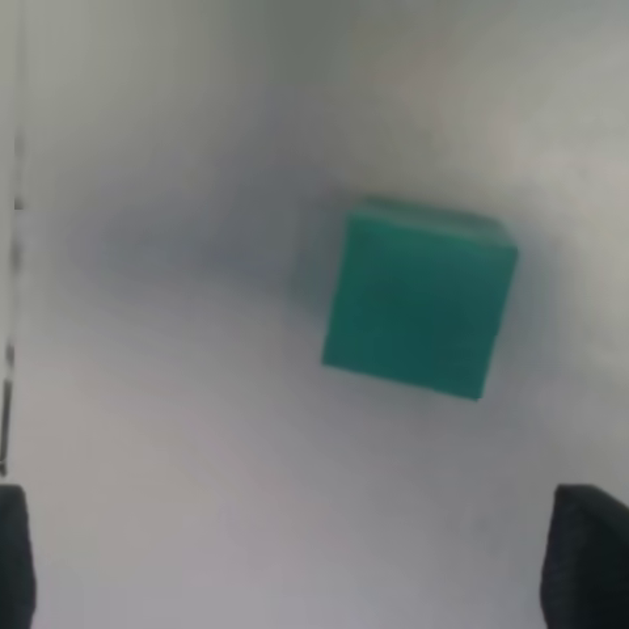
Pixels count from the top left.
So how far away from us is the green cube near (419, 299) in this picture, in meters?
0.190 m

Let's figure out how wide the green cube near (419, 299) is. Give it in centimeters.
3.9 cm

